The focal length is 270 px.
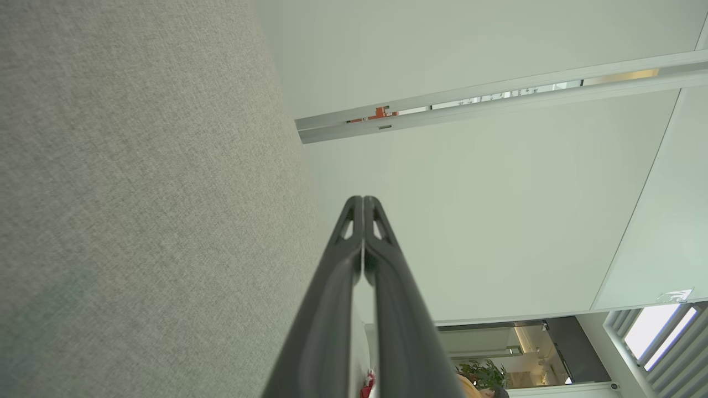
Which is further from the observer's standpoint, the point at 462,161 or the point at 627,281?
the point at 627,281

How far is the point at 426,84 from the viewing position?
0.681 metres

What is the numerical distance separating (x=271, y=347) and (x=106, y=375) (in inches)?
6.03

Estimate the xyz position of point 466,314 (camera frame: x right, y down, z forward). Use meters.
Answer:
(0.497, 0.585, 1.194)

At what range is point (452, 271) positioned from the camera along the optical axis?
3.444 ft

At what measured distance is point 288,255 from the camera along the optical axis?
1.032 feet

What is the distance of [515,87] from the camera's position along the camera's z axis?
0.668m

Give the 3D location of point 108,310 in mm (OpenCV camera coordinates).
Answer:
(-126, 64, 128)

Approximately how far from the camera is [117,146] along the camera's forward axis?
0.142 meters

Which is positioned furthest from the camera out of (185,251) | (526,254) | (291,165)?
(526,254)

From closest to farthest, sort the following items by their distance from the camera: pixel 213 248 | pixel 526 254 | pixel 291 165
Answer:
pixel 213 248 → pixel 291 165 → pixel 526 254

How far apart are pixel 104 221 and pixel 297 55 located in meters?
0.632

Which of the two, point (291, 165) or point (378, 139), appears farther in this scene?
point (378, 139)

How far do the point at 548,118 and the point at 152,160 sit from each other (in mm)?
865

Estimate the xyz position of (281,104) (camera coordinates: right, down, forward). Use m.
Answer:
(-0.104, -0.113, 0.371)

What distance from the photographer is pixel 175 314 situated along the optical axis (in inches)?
6.42

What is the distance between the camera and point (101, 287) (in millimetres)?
126

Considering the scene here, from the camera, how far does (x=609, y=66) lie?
630mm

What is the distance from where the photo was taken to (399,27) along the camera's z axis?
2.029ft

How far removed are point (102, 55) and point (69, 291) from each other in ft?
0.404

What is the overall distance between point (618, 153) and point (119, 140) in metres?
1.086

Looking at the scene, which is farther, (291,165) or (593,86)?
(593,86)

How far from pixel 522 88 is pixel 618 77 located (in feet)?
0.801
